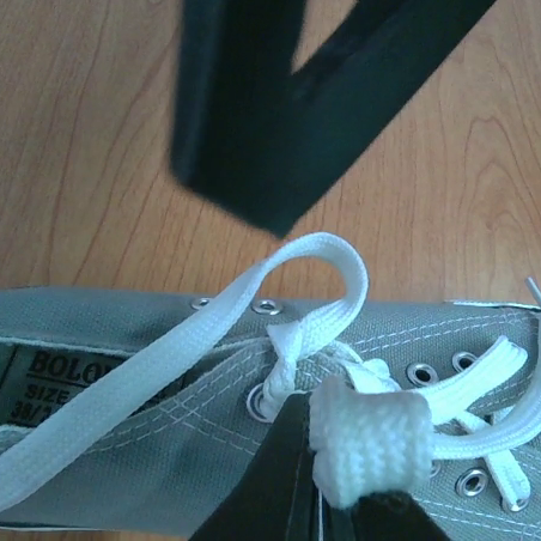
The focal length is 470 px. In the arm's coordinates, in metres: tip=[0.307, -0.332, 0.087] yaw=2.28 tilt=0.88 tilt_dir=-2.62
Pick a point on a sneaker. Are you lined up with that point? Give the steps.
Sneaker: pixel (99, 408)
Going straight down, the gripper lands at: (320, 425)
Offset right in the picture ≈ -0.045 m
Offset up in the picture ≈ 0.003 m
Picture right, in the arm's axes = (cos(yaw), sin(yaw)) = (cos(2.28), sin(2.28)) = (-0.651, 0.759)
Picture up, in the arm's axes = (-sin(yaw), cos(yaw)) = (-0.759, -0.651)
Move = offset right · picture right + offset up · picture up = -0.045 · (-0.651, 0.759) + 0.003 · (-0.759, -0.651) = (0.027, -0.036) m
New position = tip + move = (0.307, -0.332) + (0.027, -0.036) = (0.334, -0.368) m
Length of the move = √(0.027² + (-0.036)²) = 0.045 m
Lined up (within 0.02 m)? 0.045 ≥ 0.02, so no
